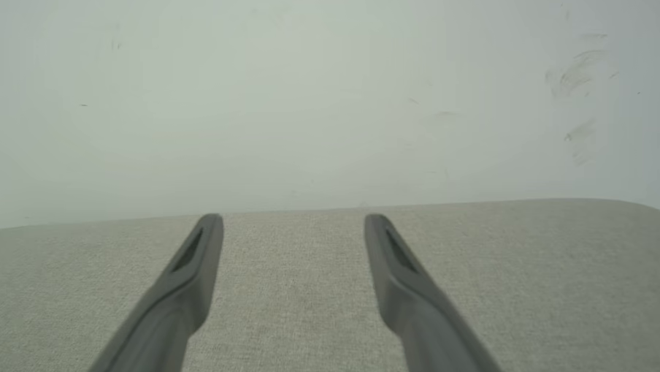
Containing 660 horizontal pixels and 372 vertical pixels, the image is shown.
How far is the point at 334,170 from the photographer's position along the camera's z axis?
2.174 ft

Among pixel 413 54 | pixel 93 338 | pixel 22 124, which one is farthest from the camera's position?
pixel 22 124

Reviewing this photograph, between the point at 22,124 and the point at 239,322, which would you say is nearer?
the point at 239,322

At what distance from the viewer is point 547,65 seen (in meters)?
0.580

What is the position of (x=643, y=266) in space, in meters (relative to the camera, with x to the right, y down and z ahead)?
(0.272, 0.070, 0.325)

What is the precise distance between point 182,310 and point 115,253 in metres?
0.407

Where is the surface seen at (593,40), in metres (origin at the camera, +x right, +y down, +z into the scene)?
(0.387, -0.214, 0.564)

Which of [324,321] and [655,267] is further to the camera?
[655,267]

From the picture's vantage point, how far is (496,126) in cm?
61.8

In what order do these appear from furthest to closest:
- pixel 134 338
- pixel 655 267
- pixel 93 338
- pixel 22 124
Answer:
pixel 22 124
pixel 655 267
pixel 93 338
pixel 134 338

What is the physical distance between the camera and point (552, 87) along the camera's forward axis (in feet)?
1.940

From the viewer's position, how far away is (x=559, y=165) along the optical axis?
63.6 centimetres

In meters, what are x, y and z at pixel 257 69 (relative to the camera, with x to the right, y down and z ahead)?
(-0.123, -0.198, 0.602)

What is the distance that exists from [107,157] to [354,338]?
0.651 m

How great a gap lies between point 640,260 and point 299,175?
48.2 cm

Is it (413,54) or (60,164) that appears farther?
(60,164)

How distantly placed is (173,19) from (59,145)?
14.45 inches

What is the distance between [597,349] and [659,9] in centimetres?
55.1

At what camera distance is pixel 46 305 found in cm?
31.7

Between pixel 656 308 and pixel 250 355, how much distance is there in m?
0.305

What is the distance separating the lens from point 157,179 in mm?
692

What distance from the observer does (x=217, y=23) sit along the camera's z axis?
579 mm

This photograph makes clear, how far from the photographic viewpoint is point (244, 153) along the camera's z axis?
25.97 inches
